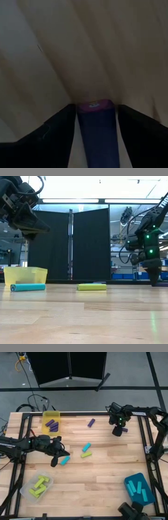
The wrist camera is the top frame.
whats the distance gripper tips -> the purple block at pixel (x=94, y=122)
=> About 12 mm.
